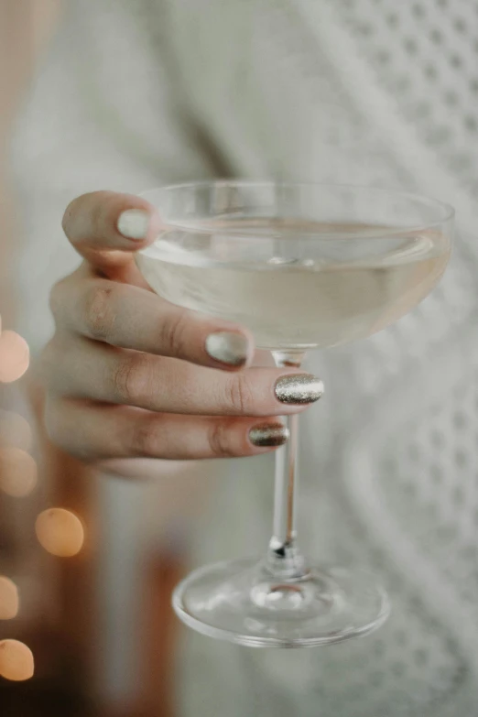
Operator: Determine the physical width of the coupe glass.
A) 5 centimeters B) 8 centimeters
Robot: B) 8 centimeters
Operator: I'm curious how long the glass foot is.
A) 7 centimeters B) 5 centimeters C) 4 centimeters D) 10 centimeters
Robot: A) 7 centimeters
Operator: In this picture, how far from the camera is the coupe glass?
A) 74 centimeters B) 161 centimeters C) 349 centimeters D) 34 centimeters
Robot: D) 34 centimeters
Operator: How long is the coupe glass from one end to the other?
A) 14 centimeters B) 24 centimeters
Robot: A) 14 centimeters
